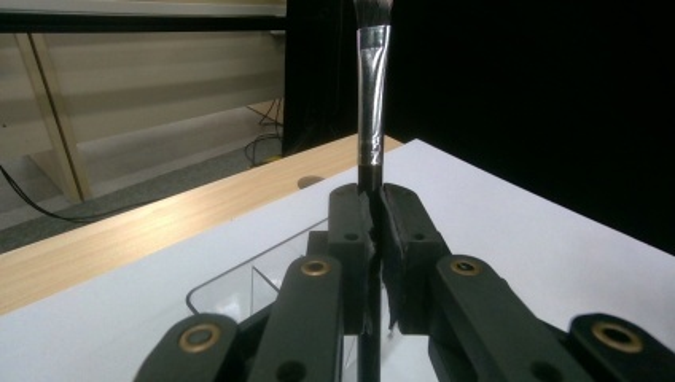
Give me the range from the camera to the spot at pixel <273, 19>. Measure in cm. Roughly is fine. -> 113 centimetres.
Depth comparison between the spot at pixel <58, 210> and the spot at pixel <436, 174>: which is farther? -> The spot at pixel <58, 210>.
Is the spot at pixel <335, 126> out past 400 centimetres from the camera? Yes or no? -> No.
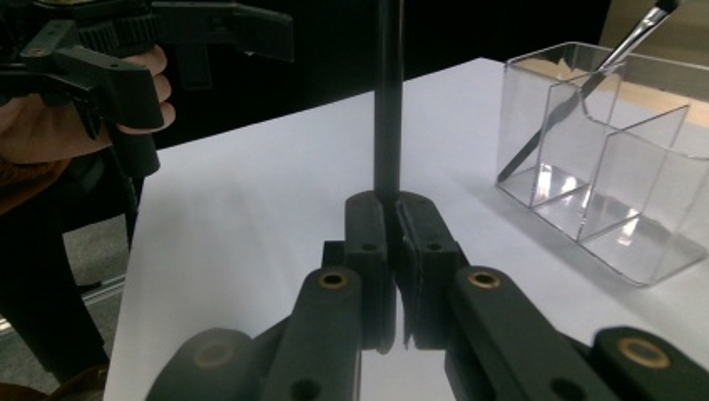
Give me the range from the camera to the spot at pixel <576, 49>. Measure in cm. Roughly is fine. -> 25 centimetres.
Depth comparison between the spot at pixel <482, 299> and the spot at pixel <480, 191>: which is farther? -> The spot at pixel <480, 191>.
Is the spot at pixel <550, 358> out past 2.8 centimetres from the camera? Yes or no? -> Yes.
